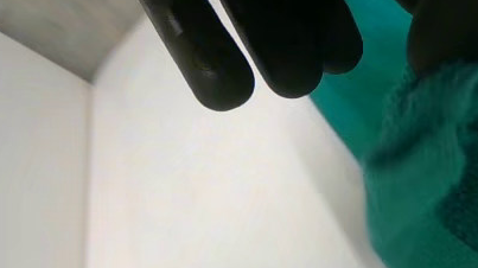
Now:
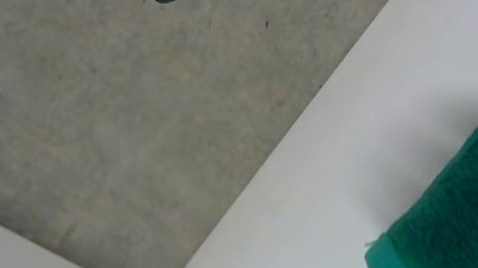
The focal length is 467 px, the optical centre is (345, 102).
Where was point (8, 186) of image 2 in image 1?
out of view
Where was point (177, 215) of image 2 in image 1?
[104, 10]
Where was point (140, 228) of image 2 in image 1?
[72, 18]
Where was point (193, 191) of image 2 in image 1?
out of view
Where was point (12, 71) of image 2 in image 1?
out of view
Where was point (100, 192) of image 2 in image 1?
out of view
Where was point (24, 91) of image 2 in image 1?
out of view
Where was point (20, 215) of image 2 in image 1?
out of view
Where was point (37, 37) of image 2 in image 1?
out of view
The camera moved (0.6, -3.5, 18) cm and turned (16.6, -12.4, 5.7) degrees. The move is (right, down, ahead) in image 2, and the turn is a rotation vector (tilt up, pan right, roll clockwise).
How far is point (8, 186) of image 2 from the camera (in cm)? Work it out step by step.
Same point in image 1: out of view, so can't triangulate
Depth ≈ 51.4 cm
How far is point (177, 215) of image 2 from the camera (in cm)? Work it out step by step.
Same point in image 1: (104, 10)
Lens distortion: small
With the camera's turn undone = (104, 10) rotated by (-16.6, 12.4, -5.7) degrees = (222, 166)
Shift in y = 166 - 215 = -49 px
Pixels from centre = 166 - 102 = 64 px
Depth = (focal length · move down - pixels from centre · move ahead) / shift = (467 · (-3.5) - 64 · 18) / (-49) = (-1634.5 - 1152) / (-49) = -2786.5 / (-49) = 56.9 cm
